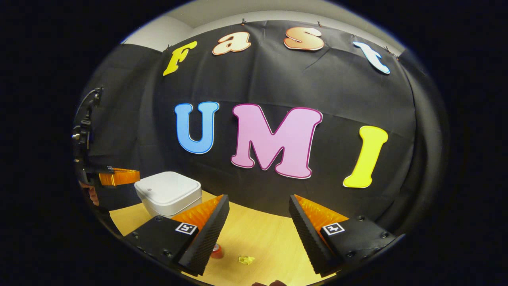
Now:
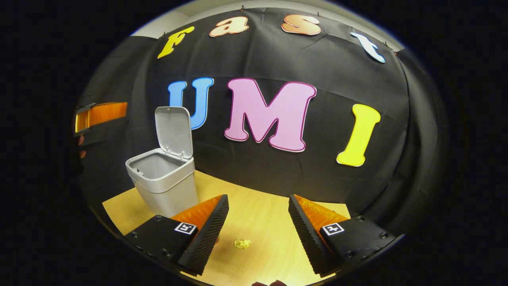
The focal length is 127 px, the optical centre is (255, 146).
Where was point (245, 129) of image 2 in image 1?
[251, 157]
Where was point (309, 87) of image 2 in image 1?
[315, 112]
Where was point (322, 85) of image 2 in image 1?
[328, 108]
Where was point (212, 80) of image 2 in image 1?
[217, 105]
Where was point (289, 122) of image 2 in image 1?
[295, 150]
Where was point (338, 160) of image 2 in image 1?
[344, 184]
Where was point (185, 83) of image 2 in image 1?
[191, 106]
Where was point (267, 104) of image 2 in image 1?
[273, 132]
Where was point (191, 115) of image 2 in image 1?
[198, 139]
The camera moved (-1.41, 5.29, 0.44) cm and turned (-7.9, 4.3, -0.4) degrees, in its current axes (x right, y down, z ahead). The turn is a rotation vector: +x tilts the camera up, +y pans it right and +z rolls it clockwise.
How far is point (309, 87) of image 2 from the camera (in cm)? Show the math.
In image 1: (315, 112)
Lens distortion: too large to triangulate
Estimated depth: about 38.7 cm
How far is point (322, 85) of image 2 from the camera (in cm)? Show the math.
In image 1: (328, 108)
Lens distortion: too large to triangulate
Estimated depth: about 36.9 cm
